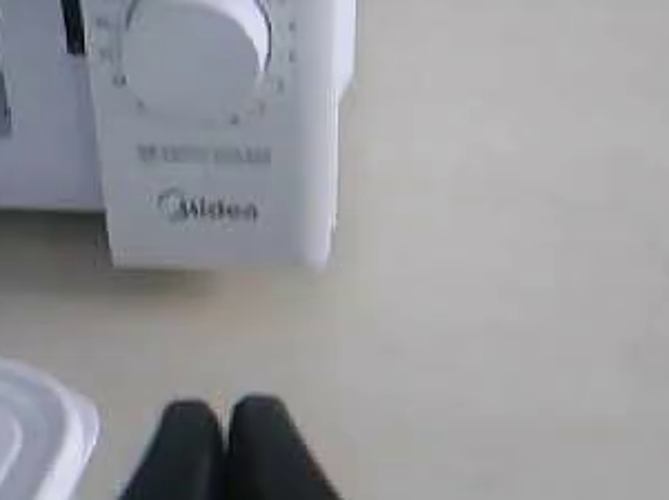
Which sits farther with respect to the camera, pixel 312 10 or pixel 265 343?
pixel 265 343

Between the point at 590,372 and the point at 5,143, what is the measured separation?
8.97 inches

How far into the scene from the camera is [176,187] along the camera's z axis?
37.4cm

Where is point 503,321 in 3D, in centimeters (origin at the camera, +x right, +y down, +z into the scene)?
(6.1, 2.6, 40.9)

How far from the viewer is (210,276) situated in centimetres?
42.7

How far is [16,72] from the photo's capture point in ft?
1.17

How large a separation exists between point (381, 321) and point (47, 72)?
15.1 centimetres

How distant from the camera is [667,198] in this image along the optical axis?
18.53 inches

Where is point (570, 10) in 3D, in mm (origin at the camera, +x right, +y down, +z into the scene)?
(128, -132, 608)

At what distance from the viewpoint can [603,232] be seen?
0.45 meters

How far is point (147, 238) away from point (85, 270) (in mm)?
51

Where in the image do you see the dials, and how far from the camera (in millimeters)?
(194, 41), 326 millimeters

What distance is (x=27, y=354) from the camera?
1.281 feet

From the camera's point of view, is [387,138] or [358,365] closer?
[358,365]

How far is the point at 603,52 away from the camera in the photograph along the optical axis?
0.57 metres

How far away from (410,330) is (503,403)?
1.79 inches

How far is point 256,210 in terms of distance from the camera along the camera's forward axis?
0.38 meters
